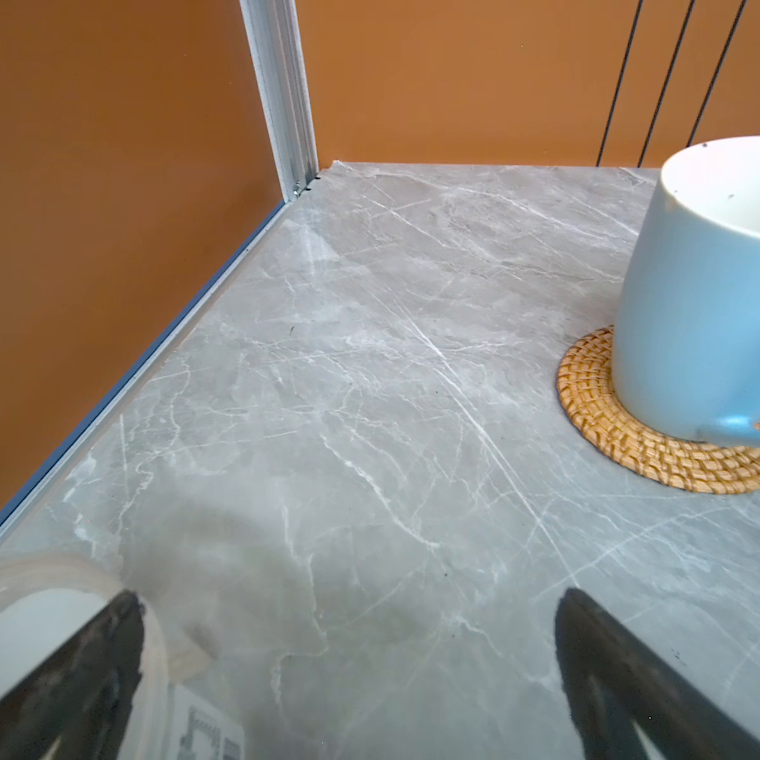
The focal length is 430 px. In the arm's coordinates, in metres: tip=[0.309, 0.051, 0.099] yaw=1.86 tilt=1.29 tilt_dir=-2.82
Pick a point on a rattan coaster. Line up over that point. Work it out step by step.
Rattan coaster: pixel (679, 447)
Spot straight below the gripper: (369, 712)
Error right in the picture ≈ 0.154 m
Error up in the picture ≈ 0.090 m
Picture right, in the arm's axes = (cos(yaw), sin(yaw)) = (cos(1.86), sin(1.86)) = (-0.285, 0.958)
Picture up, in the arm's axes = (-sin(yaw), cos(yaw)) = (-0.958, -0.285)
Move = error right · picture right + error up · picture up = 0.154 · (-0.285, 0.958) + 0.090 · (-0.958, -0.285) = (-0.130, 0.122) m
New position = tip + move = (0.309, 0.051) + (-0.130, 0.122) = (0.179, 0.173) m
Length of the move = √((-0.130)² + 0.122²) = 0.178 m
Lined up already (within 0.02 m)? 0.178 ≥ 0.02, so no
